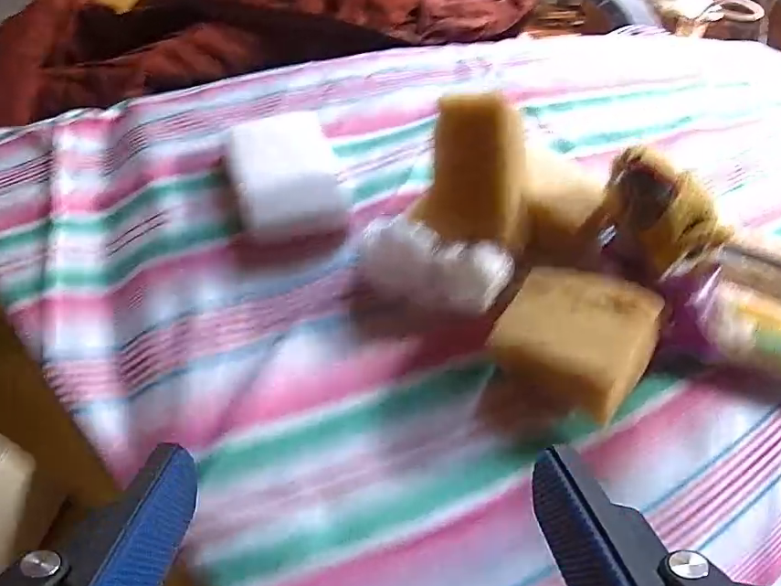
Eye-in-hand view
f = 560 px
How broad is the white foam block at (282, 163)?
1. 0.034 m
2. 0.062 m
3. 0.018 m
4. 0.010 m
2.
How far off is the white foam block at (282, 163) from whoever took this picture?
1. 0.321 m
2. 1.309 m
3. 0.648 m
1.
